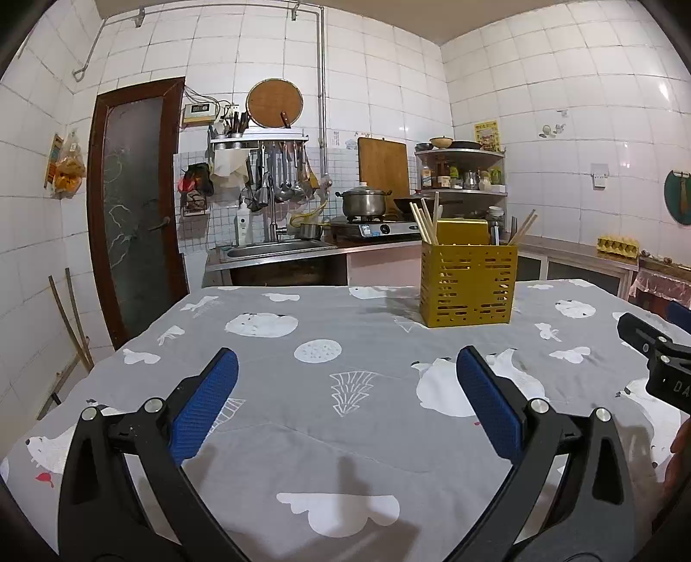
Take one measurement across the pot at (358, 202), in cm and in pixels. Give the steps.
Real size ≈ 15.6 cm
Edge pixels: (363, 188), (364, 216)
Size in pixels = √((364 − 363)² + (216 − 188)²) = 28 px
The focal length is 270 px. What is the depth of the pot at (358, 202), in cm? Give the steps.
Depth = focal length × real size / size in pixels = 270 × 15.6 / 28 = 150.4 cm
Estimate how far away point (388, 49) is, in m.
1.67
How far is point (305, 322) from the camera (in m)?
0.42
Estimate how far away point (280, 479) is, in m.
0.15
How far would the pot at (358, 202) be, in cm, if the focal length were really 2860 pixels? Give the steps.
Depth = focal length × real size / size in pixels = 2860 × 15.6 / 28 = 1593.4 cm
